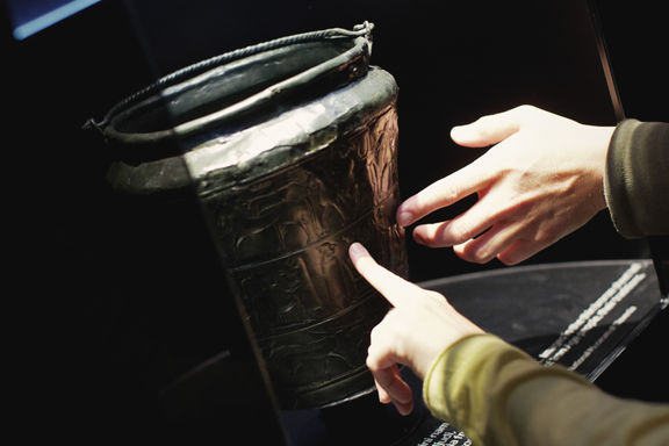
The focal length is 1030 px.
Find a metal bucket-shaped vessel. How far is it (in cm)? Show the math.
Position in the image: (281, 191)
Endpoints: (236, 51), (351, 396)
Apparent span = sqrt((351 - 236)**2 + (396 - 51)**2) = 364 px
Physical span ~ 25.5 cm
Depth = focal length * physical span / apparent span = 1030 * 25.5 / 364 = 72.2 cm
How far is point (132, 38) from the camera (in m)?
0.563
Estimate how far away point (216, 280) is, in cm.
59.3
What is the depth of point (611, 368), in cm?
86.0
